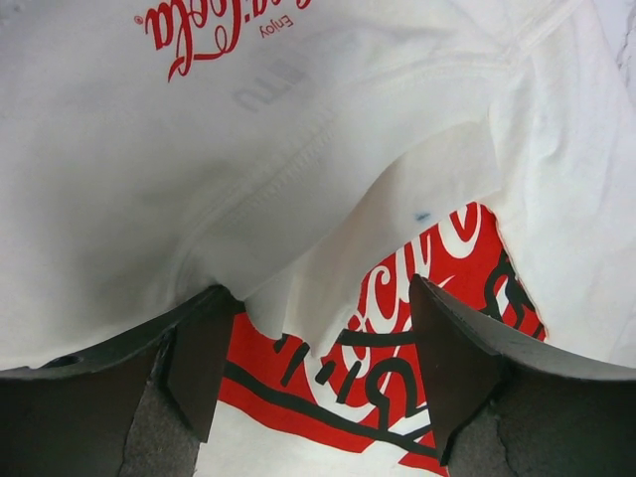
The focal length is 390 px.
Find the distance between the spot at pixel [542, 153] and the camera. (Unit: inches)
8.6 inches
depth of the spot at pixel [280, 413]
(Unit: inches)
7.0 inches
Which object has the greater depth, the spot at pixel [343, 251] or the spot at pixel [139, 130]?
the spot at pixel [343, 251]
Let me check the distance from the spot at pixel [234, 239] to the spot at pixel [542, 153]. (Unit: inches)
7.1 inches
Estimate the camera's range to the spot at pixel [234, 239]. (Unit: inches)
5.6 inches
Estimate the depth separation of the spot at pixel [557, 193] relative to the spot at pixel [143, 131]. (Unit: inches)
4.5 inches
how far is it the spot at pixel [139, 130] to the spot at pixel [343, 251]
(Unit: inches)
3.6 inches
